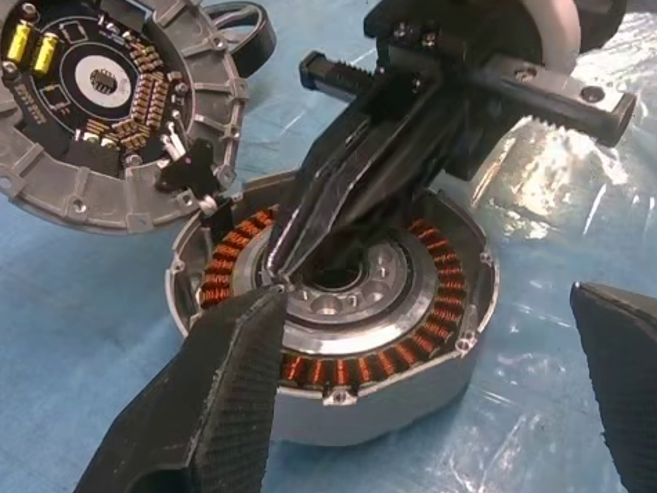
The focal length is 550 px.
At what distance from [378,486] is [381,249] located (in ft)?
0.21

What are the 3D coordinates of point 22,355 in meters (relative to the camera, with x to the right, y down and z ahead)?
(-0.095, 0.034, 0.175)

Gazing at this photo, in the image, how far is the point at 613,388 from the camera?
0.273 feet

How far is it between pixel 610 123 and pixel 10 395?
18.3 cm

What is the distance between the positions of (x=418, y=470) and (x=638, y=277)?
113 millimetres

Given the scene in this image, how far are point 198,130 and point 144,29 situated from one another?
0.116 feet

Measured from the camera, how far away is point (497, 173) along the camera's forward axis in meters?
0.24

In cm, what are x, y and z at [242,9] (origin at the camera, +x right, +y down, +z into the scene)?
(-4.5, -12.7, 29.5)

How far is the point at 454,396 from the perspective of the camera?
0.499 feet

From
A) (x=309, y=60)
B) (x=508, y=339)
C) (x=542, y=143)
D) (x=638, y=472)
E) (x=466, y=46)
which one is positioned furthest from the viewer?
(x=542, y=143)

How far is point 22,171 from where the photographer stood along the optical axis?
0.14 meters

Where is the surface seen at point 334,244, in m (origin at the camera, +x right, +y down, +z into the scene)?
(0.002, 0.000, 0.150)

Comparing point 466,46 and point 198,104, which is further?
point 198,104

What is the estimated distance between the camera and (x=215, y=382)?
0.07 m

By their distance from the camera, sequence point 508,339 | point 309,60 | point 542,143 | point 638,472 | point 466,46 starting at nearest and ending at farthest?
point 638,472 < point 466,46 < point 508,339 < point 309,60 < point 542,143

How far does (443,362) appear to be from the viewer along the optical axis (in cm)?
13.4

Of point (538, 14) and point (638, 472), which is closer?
point (638, 472)

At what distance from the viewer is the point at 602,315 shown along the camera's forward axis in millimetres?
87

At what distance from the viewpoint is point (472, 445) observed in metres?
0.15

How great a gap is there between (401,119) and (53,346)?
13.0cm

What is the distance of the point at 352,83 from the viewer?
18.1 centimetres

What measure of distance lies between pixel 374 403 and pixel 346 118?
0.08 m
